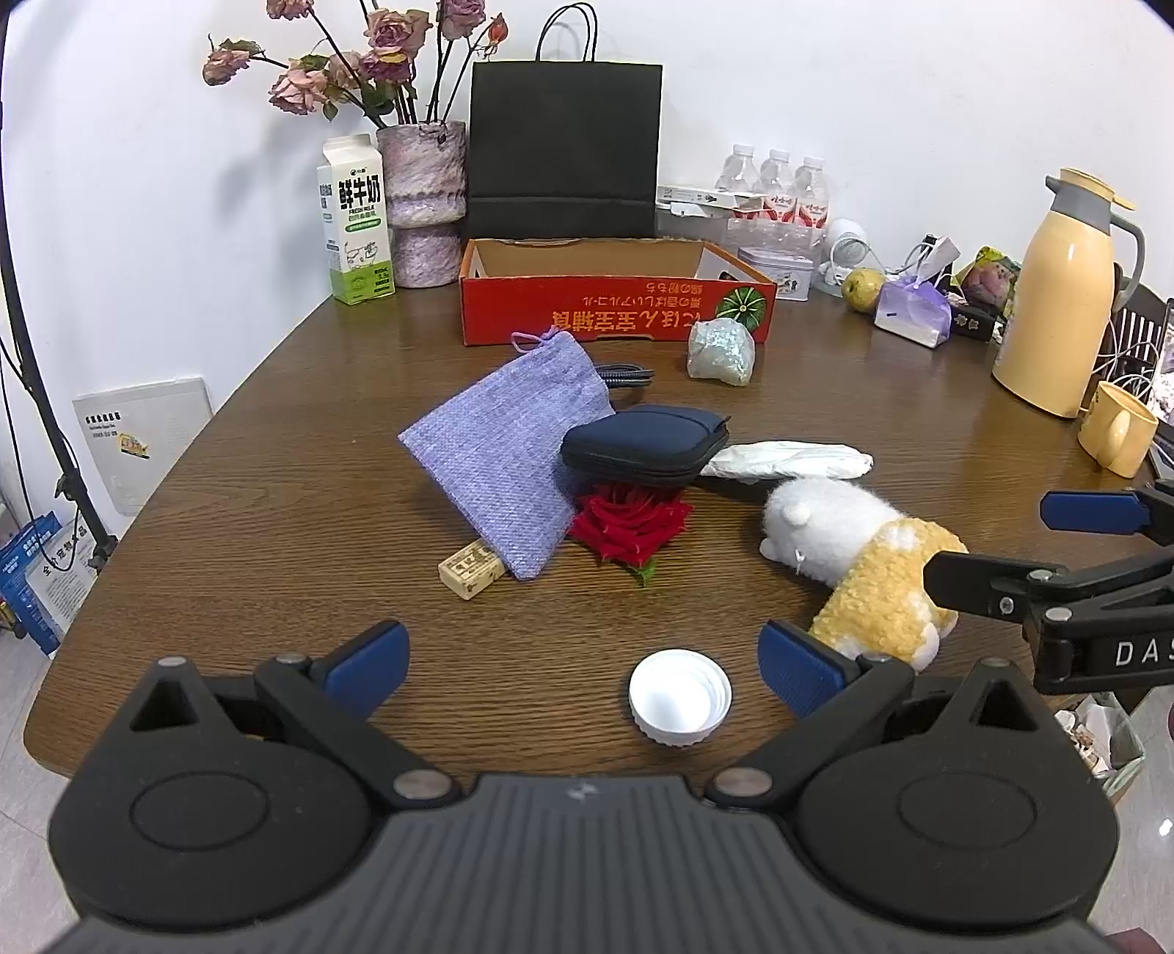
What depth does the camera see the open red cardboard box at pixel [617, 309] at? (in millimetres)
The distance from the camera to the open red cardboard box at pixel [617, 309] is 522 millimeters.
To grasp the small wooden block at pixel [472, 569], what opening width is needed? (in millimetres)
The true width of the small wooden block at pixel [472, 569] is 29 millimeters.
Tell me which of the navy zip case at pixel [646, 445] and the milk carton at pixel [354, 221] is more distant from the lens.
Of the pair the navy zip case at pixel [646, 445] and the milk carton at pixel [354, 221], the one farther out is the milk carton.
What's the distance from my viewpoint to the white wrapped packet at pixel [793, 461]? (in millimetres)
As far as I can tell, the white wrapped packet at pixel [793, 461] is 295 millimeters from the camera.
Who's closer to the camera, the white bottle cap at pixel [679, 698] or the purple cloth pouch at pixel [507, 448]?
Looking at the white bottle cap at pixel [679, 698] and the purple cloth pouch at pixel [507, 448], the camera sits closer to the white bottle cap.
